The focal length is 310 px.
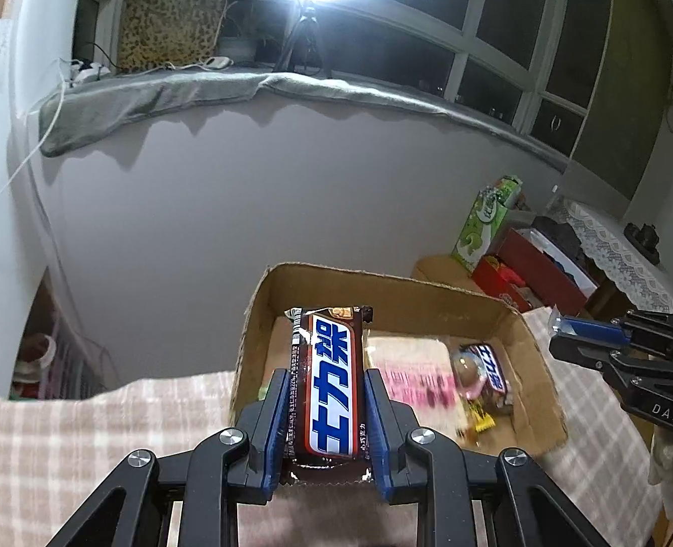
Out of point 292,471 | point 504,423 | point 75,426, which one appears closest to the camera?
point 292,471

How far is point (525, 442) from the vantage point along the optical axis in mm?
217

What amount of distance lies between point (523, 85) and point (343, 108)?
5.863 ft

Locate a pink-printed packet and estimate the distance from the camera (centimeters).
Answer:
(412, 371), 23.1 centimeters

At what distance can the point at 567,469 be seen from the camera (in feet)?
0.676

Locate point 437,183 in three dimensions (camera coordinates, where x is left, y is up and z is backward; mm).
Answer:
(-260, 234, -749)

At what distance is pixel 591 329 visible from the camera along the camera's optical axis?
0.160 meters

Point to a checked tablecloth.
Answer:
(71, 456)

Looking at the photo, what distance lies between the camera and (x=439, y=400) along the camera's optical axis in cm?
21.7

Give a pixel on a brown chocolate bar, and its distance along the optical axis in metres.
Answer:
(330,386), 0.104 metres

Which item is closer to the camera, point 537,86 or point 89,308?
point 89,308

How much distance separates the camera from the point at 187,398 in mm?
213

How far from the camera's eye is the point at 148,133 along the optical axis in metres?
0.416

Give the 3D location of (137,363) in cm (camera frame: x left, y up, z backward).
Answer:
(55.3, -24.0, -70.8)

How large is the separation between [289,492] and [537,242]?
0.957m

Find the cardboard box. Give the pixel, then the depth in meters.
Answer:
(541, 366), 0.236 meters

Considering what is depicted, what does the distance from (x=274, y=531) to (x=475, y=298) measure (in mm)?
276

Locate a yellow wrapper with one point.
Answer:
(480,418)

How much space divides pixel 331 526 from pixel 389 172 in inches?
26.10

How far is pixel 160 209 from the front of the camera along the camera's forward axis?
1.671ft

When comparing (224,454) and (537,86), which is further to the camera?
(537,86)

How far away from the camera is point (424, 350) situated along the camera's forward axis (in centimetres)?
25.4
